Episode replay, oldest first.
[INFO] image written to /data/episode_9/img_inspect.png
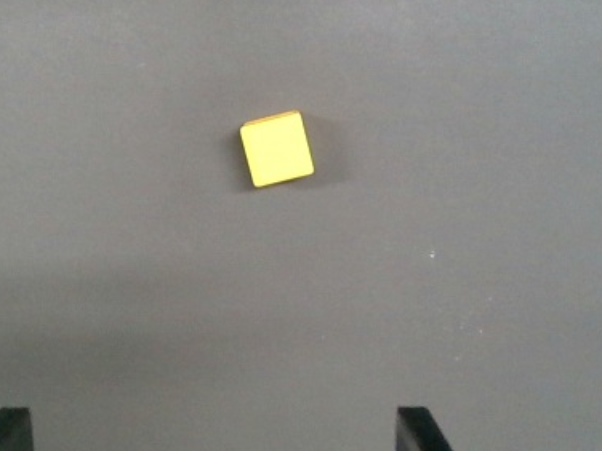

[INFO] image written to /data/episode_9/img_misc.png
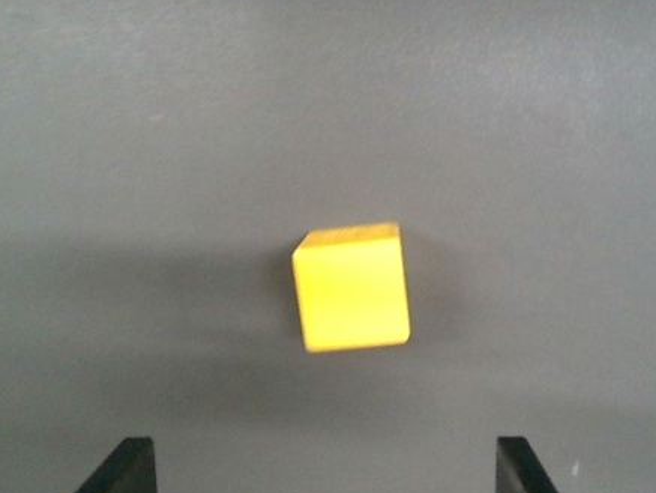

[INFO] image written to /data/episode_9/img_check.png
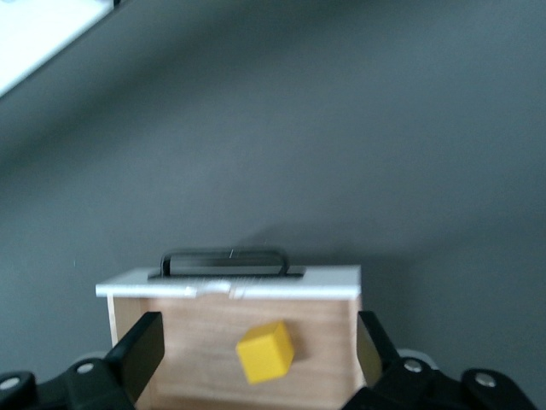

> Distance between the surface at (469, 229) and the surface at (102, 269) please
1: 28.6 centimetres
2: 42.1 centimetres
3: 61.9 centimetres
3
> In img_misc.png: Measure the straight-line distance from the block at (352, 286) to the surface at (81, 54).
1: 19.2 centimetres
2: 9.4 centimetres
1
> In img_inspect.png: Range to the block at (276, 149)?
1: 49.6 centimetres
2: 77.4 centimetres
1
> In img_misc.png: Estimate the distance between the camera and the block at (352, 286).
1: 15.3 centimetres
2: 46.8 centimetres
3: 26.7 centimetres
3
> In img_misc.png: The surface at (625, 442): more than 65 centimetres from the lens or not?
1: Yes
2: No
2
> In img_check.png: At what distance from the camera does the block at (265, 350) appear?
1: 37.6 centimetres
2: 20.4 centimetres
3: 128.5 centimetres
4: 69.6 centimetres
1
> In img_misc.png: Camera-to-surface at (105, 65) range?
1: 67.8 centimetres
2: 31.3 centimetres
2
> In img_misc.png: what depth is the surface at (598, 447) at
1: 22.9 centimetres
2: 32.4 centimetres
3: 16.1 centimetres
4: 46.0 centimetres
2
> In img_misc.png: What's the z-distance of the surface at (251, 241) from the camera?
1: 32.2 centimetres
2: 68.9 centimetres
1
